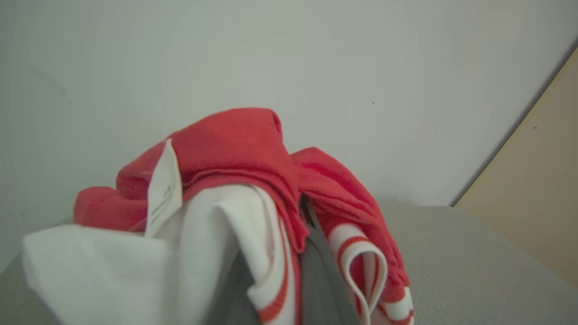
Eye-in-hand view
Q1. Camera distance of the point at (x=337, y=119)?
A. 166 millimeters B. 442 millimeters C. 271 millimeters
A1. B.

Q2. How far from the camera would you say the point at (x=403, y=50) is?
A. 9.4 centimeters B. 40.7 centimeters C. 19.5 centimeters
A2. B.

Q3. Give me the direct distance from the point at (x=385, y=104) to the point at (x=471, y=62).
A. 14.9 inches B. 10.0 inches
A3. B.

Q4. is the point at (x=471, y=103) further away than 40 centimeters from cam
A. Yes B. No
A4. A.

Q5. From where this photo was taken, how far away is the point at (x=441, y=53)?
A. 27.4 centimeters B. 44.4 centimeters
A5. B.

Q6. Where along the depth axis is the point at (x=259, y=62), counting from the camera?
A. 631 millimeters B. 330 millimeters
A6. B.

